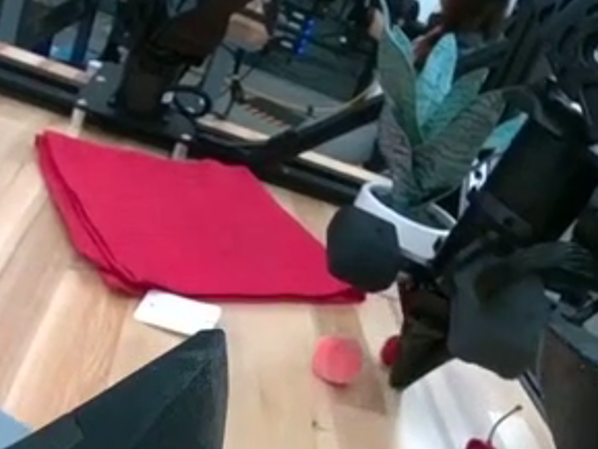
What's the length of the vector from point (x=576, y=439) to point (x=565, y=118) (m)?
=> Around 0.295 meters.
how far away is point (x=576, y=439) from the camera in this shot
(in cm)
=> Around 9.1 centimeters.
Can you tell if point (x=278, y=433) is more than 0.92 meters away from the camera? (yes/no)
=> No.
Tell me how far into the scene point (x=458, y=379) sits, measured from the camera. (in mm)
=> Around 509 millimeters.
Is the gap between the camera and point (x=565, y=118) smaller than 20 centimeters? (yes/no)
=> No.
